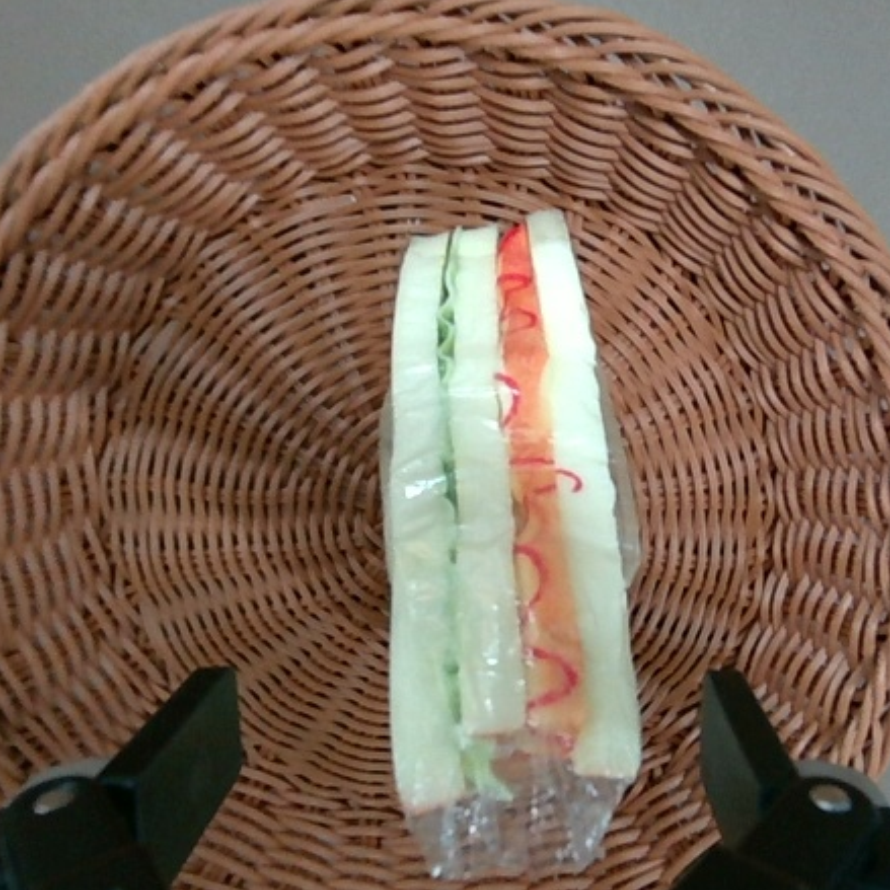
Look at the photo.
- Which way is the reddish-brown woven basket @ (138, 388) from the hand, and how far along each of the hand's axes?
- 0.113 metres left, 0.051 metres up, 0.095 metres forward
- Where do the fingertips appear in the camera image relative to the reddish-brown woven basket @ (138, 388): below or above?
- below
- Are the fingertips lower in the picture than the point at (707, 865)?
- no
